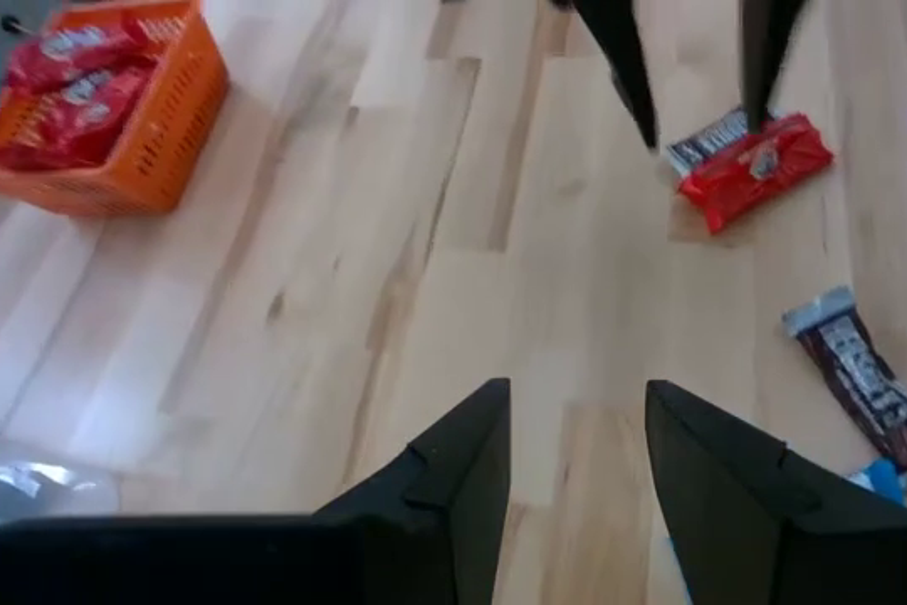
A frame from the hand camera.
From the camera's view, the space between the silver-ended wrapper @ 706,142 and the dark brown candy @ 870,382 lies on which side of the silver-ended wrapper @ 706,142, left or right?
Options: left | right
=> right
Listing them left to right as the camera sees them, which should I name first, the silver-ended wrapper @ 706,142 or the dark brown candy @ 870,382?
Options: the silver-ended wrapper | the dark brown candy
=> the silver-ended wrapper
